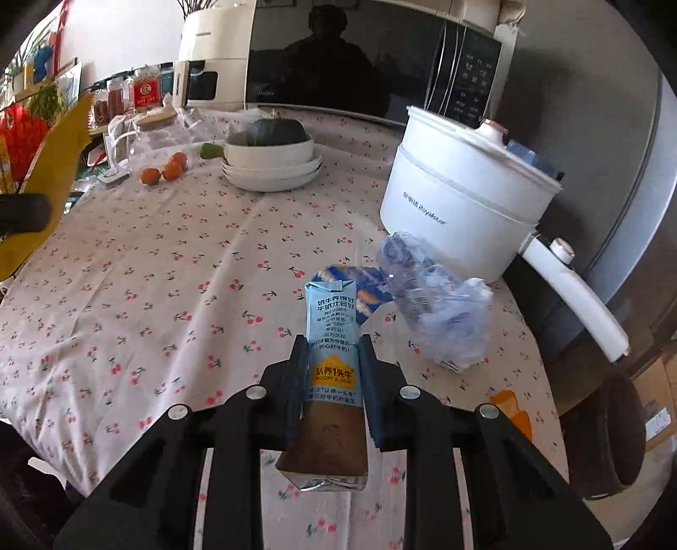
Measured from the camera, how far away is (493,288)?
12.63 inches

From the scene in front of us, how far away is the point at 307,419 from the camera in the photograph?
3.27 inches

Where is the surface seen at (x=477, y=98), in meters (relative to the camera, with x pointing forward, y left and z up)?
(0.331, -0.260, 0.328)

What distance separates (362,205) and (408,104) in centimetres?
22.1

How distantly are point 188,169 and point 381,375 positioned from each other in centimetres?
52.1

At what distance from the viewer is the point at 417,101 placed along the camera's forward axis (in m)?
0.374

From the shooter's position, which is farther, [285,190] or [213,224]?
[285,190]

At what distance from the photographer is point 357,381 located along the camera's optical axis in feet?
0.324

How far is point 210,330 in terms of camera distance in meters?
0.198

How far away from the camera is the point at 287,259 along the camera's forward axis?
0.287 meters

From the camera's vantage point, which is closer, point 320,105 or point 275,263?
point 275,263

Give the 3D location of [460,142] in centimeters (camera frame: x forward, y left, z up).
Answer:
(21.0, -12.6, 13.6)

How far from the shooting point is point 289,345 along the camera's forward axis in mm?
211

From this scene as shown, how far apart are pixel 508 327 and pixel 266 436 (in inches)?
12.60

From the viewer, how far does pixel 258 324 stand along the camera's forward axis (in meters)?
0.220

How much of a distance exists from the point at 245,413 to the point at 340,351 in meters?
0.053

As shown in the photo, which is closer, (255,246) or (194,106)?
(255,246)

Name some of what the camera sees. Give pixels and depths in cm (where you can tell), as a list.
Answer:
- green squash (276, 132): 35.8 cm
- light blue milk carton (332, 339): 11.3 cm
- white electric pot (461, 199): 24.2 cm
- crumpled clear plastic bag (432, 305)
- blue-and-orange wrapper (368, 292): 20.9 cm
- cherry-print cloth (169, 275): 24.9 cm
